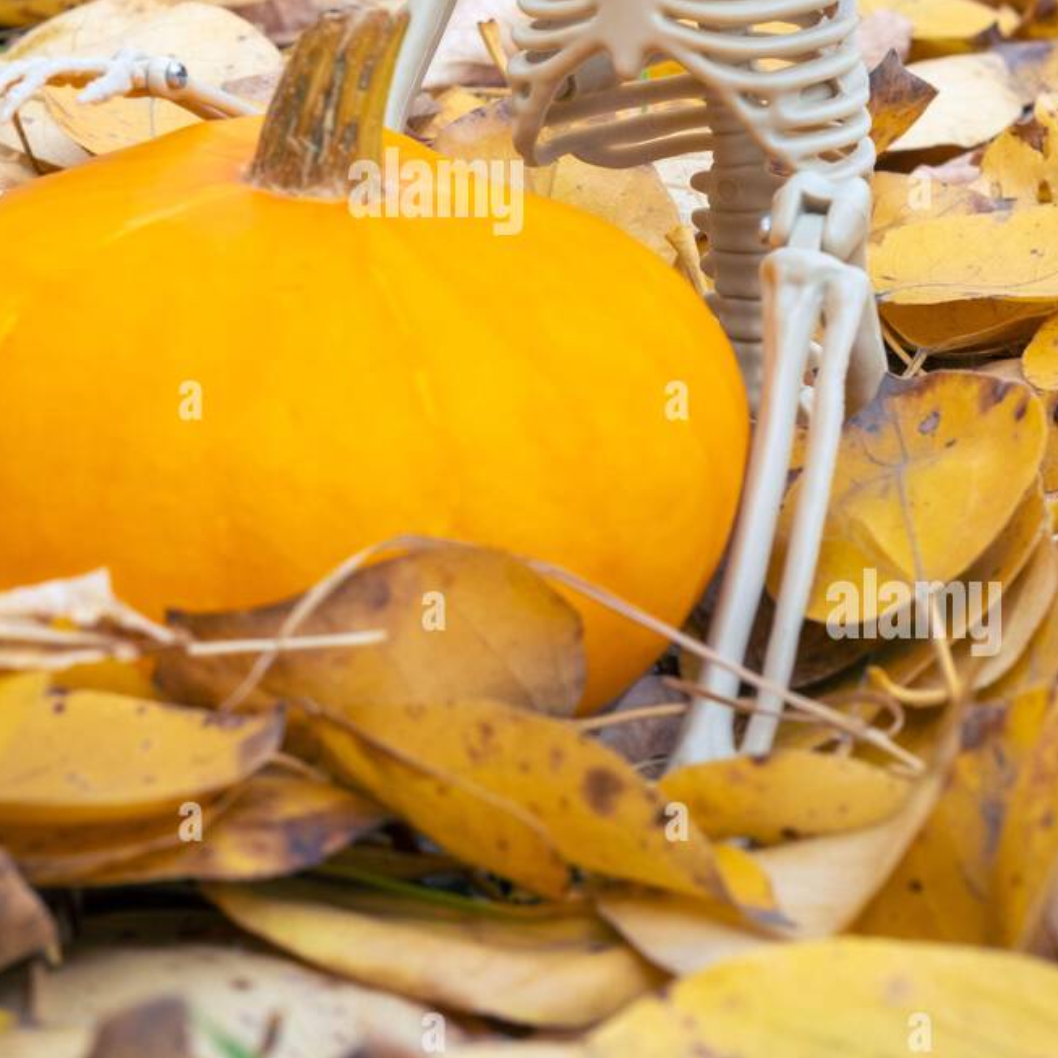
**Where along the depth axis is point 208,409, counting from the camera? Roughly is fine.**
approx. 54 cm

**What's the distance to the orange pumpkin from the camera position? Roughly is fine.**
approx. 54 cm

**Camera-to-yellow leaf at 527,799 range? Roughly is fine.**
approx. 52 cm

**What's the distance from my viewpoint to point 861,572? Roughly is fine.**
approx. 59 cm

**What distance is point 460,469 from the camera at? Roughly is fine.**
approx. 54 cm

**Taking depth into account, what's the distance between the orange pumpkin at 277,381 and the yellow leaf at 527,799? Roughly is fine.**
approx. 8 cm

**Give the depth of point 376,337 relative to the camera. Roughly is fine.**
approx. 55 cm

